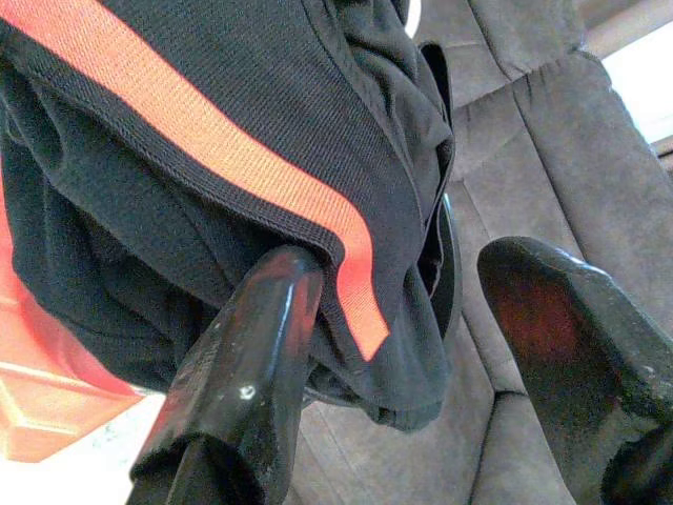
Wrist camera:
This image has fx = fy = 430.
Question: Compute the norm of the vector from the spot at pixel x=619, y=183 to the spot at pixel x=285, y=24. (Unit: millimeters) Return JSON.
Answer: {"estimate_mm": 1008}

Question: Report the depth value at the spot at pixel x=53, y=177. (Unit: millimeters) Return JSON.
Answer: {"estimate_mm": 86}

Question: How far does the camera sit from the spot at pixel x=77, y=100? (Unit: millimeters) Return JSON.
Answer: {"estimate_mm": 77}

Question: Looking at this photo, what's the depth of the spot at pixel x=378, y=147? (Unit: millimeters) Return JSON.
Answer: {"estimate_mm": 121}

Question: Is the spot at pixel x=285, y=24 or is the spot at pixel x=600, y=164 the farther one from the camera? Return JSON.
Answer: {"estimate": "spot at pixel x=600, y=164"}

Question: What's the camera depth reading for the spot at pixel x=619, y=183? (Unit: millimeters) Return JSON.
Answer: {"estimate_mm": 899}

